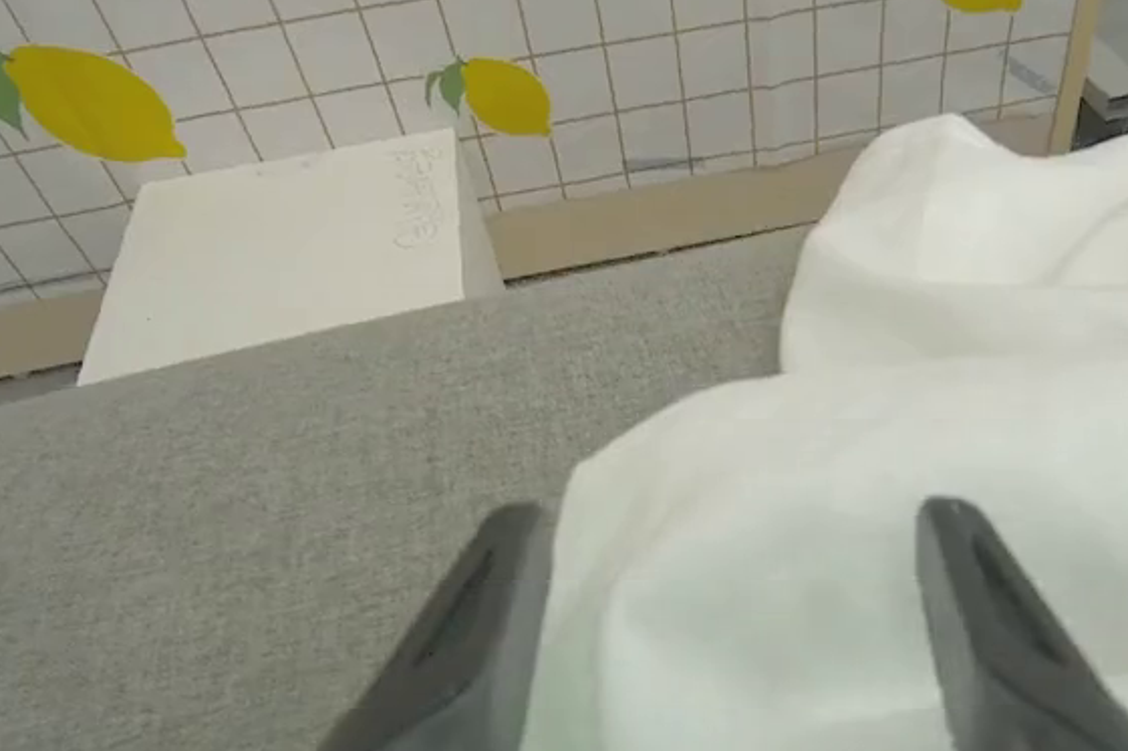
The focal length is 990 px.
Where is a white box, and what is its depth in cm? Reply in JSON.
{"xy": [276, 250], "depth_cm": 62.1}
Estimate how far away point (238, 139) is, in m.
0.67
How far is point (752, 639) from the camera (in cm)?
12.3
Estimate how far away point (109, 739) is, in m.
0.15
